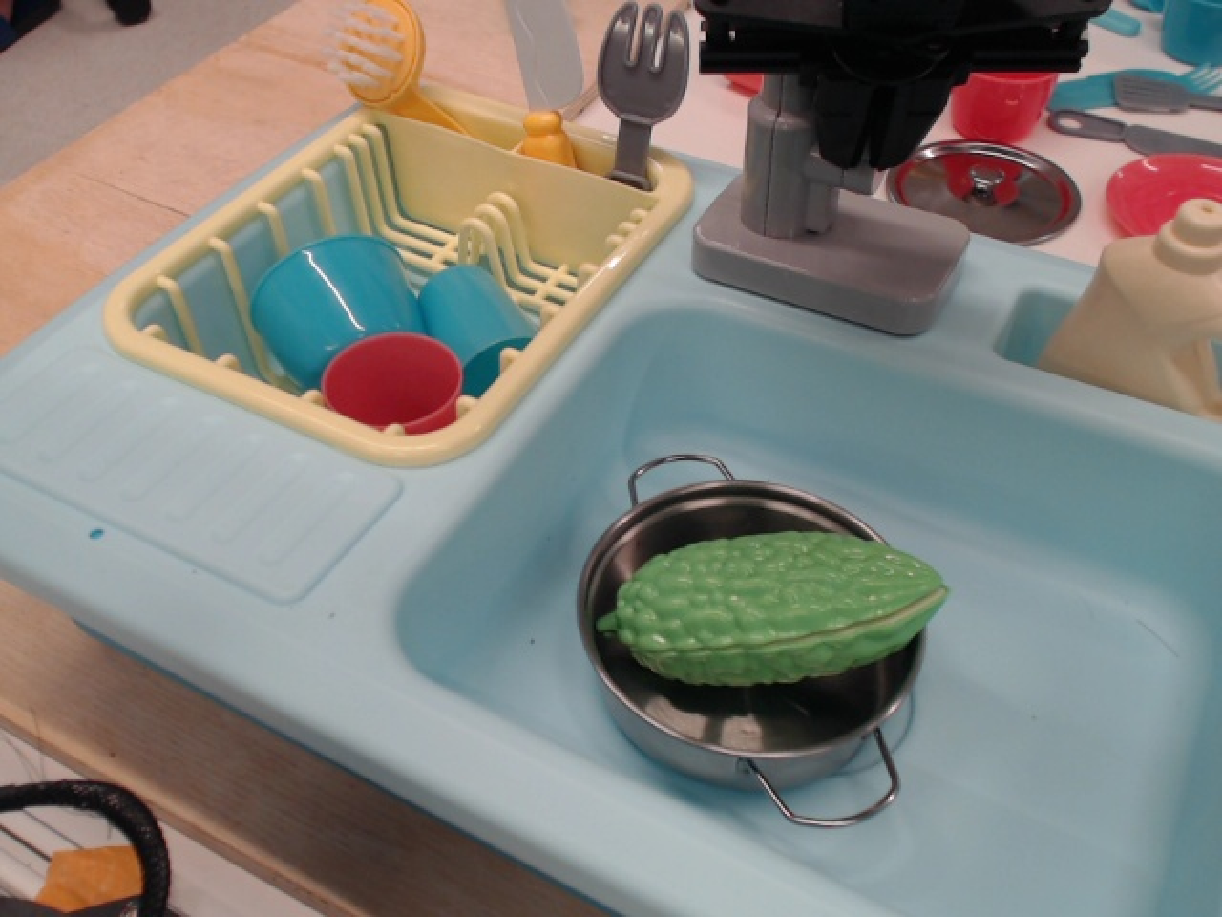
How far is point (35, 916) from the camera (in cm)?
25.9
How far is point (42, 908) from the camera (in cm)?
26.0
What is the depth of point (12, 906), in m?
0.260
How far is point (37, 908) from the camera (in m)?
0.260
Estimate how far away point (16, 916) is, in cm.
25.9
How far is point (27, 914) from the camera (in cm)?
25.9
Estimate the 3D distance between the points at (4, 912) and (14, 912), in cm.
0.2
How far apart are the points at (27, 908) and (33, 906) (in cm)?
0.1
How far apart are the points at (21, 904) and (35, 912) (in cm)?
0.4
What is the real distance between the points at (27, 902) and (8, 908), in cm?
0.4
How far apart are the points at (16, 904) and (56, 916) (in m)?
0.010
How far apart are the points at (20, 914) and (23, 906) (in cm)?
0.2
